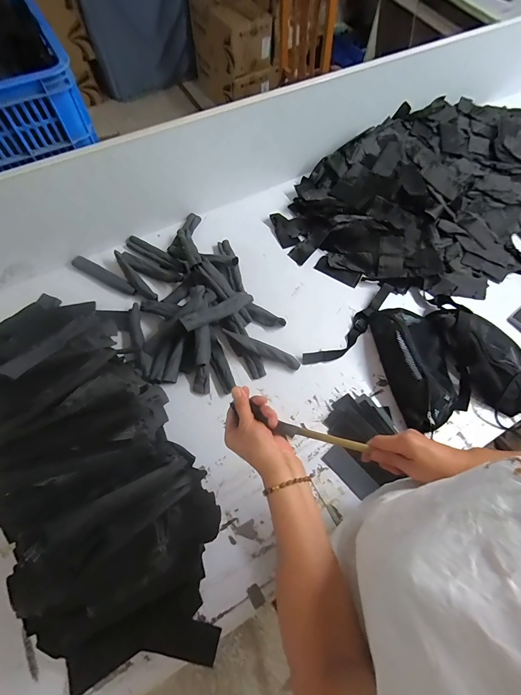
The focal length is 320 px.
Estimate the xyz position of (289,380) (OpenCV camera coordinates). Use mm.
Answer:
(67, 74, 733)

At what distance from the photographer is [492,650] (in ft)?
0.567

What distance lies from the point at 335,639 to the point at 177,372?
524 mm

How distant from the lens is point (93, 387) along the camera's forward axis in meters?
0.528

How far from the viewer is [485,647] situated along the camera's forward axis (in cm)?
17.6

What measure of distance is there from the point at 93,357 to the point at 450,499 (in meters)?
0.542

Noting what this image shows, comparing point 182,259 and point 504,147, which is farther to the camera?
point 504,147

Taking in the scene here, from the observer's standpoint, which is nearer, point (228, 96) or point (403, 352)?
point (403, 352)

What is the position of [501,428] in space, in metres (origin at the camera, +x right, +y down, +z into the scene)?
(0.522, 0.175, 0.703)

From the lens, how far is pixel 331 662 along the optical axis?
0.304m

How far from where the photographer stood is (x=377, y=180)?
2.967 ft

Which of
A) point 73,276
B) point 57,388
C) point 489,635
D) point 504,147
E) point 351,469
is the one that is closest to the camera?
point 489,635

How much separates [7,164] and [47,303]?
0.290 metres

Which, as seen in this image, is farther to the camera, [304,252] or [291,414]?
[304,252]

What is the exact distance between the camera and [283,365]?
2.428ft

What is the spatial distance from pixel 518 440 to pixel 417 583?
1665 millimetres

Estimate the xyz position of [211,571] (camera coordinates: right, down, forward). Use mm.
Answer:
(-87, 395, 572)

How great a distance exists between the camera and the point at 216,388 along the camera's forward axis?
71.1 cm

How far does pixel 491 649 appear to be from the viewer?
0.570 feet

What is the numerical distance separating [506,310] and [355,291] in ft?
1.270

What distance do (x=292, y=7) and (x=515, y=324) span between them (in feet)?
5.902

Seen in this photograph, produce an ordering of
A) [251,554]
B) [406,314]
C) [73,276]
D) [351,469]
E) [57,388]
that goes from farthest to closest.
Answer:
[73,276]
[406,314]
[351,469]
[251,554]
[57,388]

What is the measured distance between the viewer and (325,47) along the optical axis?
5.228ft
